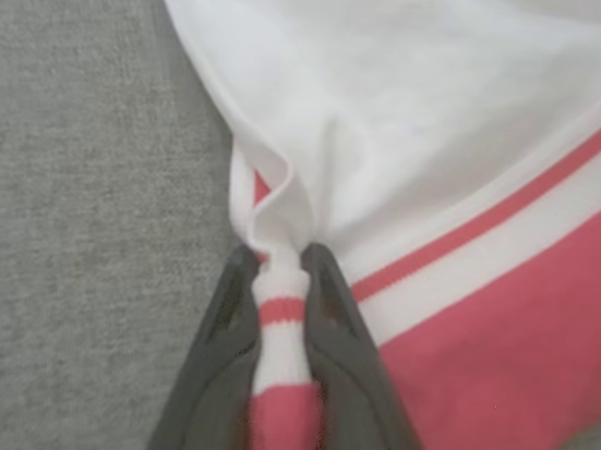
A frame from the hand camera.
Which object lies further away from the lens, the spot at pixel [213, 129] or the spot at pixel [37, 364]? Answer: the spot at pixel [213, 129]
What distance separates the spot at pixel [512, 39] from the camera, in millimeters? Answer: The depth is 110 millimetres.
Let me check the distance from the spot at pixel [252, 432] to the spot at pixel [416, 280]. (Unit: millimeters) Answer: It's about 42 millimetres.
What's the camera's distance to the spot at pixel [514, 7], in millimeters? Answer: Roughly 115 millimetres.
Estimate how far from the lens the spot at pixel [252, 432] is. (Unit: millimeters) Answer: Approximately 72 millimetres.
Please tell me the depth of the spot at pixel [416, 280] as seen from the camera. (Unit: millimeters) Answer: Maybe 99 millimetres.
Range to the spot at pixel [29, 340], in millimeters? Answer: Around 88 millimetres.
